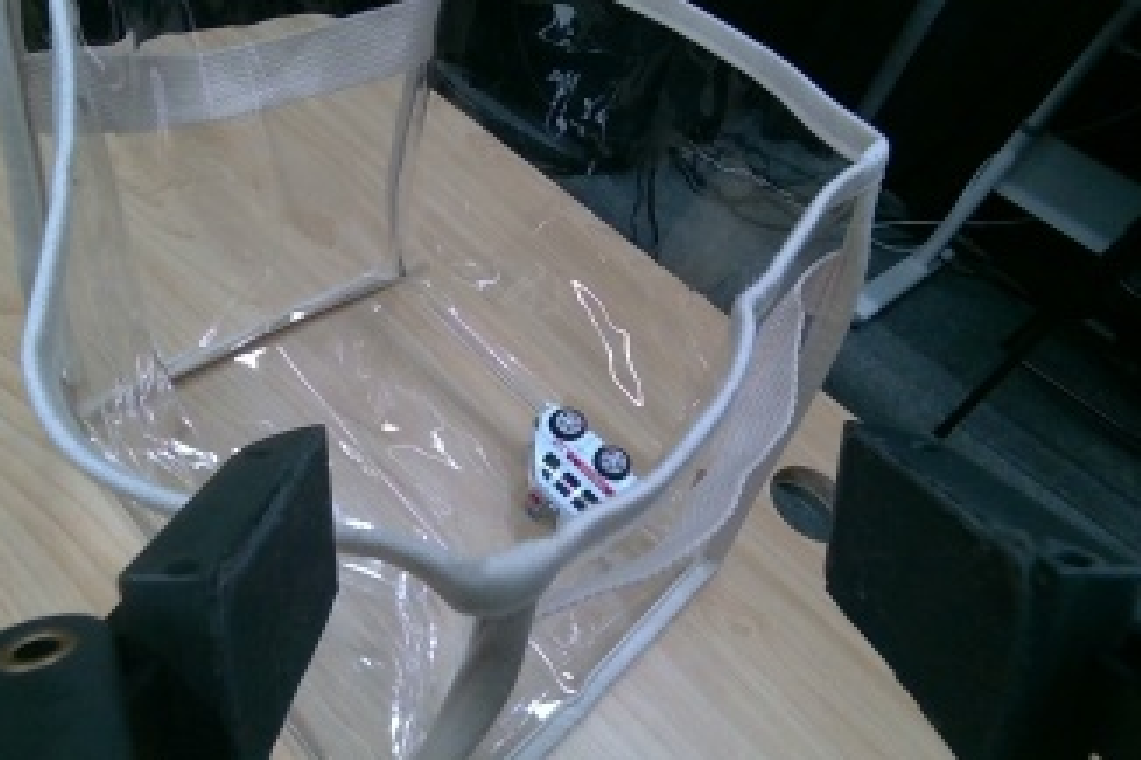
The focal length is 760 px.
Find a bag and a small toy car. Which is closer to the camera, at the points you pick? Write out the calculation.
Bag: at (470, 309), depth ≈ 44.0 cm
Small toy car: at (575, 467), depth ≈ 34.4 cm
Comparison: 34.4 < 44.0
Closer to the camera: small toy car
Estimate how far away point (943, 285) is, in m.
1.786
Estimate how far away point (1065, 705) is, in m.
0.066
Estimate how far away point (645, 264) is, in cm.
50.7
